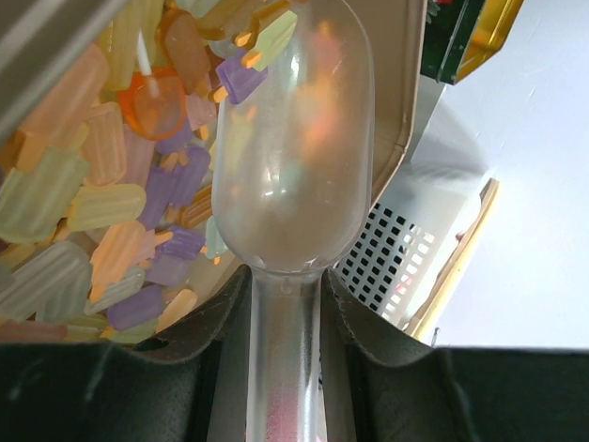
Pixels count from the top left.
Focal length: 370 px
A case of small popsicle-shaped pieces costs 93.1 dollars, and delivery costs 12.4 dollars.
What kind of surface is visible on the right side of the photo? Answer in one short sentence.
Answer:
It is a plain, pale white or light grey surface.
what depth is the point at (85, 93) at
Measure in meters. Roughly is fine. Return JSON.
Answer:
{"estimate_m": 0.10}
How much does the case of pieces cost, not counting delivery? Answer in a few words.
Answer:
93.1 dollars
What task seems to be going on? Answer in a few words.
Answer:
Scooping small popsicle-shaped pieces
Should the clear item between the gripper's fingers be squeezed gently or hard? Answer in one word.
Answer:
Gently
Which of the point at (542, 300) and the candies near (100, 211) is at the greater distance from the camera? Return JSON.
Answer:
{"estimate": "point at (542, 300)"}
